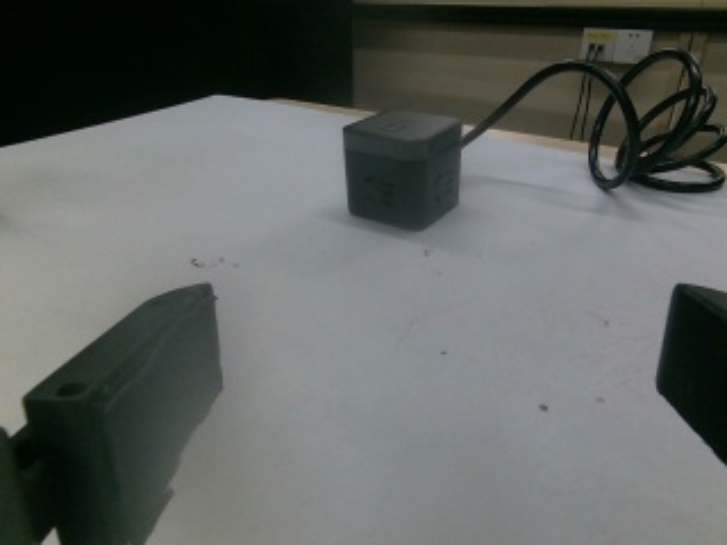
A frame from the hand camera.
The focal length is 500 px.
the block @ (400, 169) depth value (cm): 28.7
3D dist the block @ (400, 169) to the surface at (548, 216) (cm): 10.3
farther object (the surface at (421, 418) | the surface at (117, 207)): surface at (117, 207)
the surface at (203, 166) distance from viewpoint (cm): 42.6
the surface at (428, 119) distance from viewpoint (cm): 31.2
the surface at (496, 69) depth (cm): 145.2
point-to-point distance the surface at (428, 119)–the surface at (421, 418) (cm): 20.3
